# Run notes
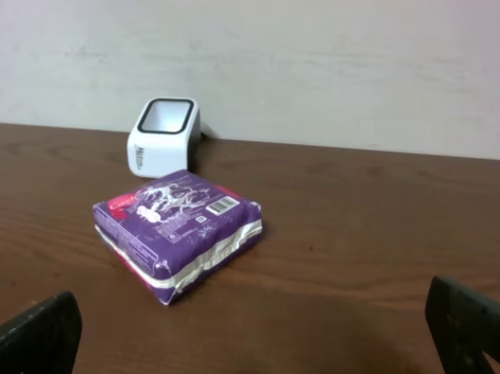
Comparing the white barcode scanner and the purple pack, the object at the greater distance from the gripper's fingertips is the white barcode scanner.
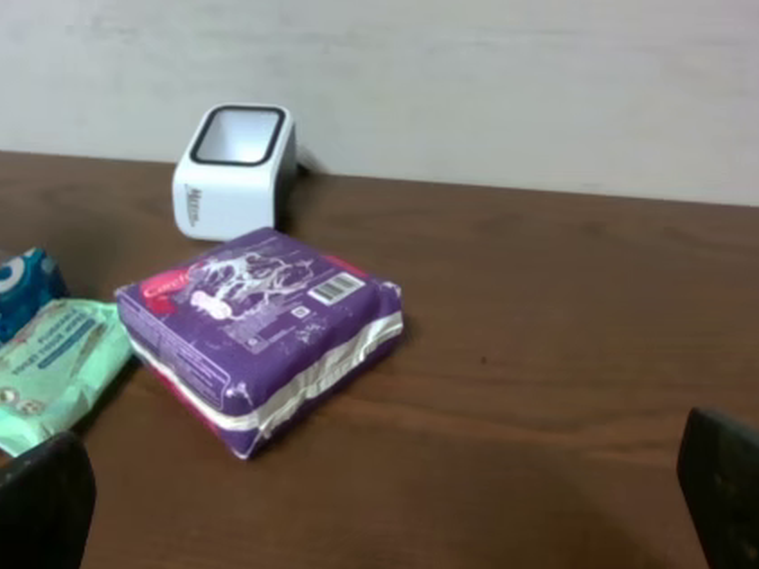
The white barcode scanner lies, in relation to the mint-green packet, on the right side of it in the image.
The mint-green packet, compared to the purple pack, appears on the left side in the image.
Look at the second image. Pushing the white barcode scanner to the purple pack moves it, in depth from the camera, closer
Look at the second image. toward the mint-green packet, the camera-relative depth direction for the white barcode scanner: closer
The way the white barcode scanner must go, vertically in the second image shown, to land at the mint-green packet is down.
